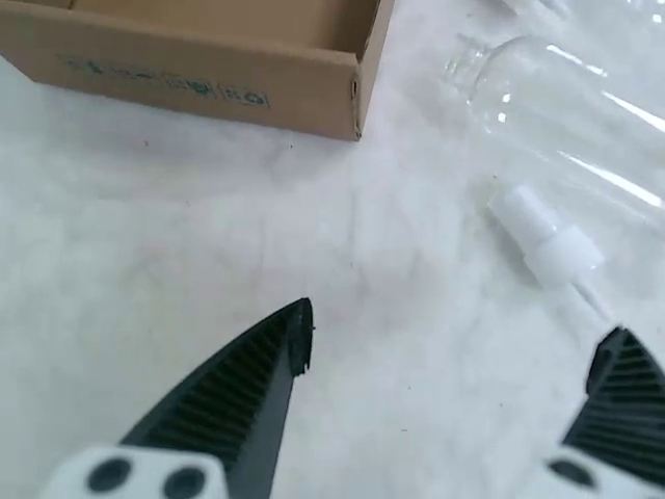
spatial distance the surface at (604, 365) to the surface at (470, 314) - 0.08 metres.
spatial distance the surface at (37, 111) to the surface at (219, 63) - 0.11 metres.
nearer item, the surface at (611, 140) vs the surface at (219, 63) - The surface at (219, 63).
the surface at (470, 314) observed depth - 0.18 metres.
